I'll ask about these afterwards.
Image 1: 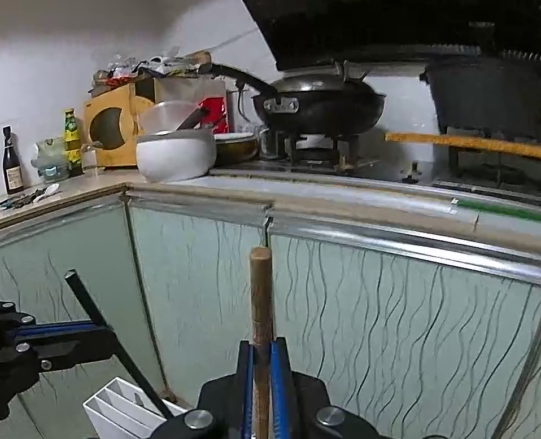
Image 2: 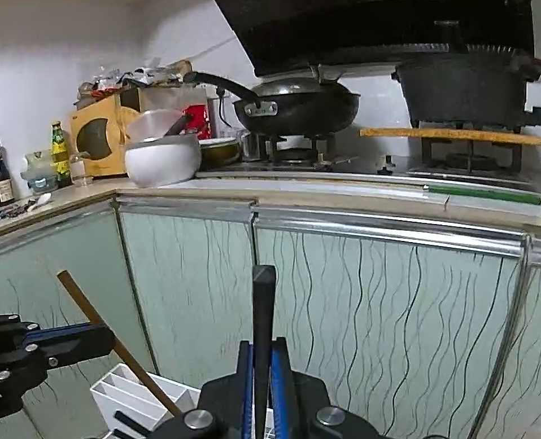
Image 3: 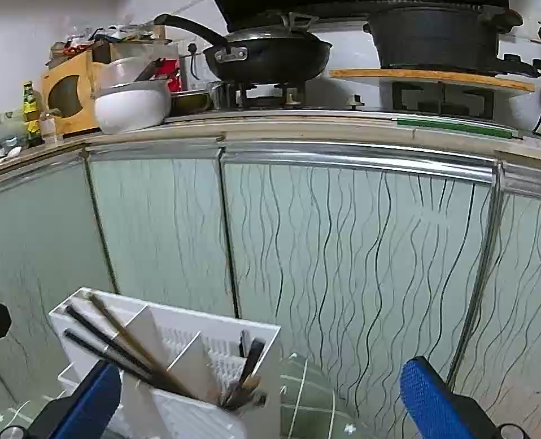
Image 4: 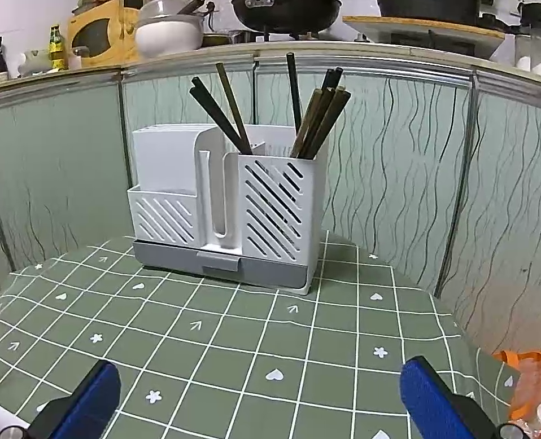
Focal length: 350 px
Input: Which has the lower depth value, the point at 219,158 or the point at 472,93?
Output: the point at 219,158
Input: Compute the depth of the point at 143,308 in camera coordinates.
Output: 0.370 m
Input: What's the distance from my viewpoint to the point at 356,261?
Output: 0.482 m
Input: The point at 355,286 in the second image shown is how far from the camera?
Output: 0.533 m
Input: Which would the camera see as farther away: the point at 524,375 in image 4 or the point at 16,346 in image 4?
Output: the point at 524,375 in image 4
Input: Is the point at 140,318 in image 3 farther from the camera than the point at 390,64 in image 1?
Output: no
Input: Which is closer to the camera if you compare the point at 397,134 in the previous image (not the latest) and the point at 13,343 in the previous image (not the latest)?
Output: the point at 397,134 in the previous image (not the latest)
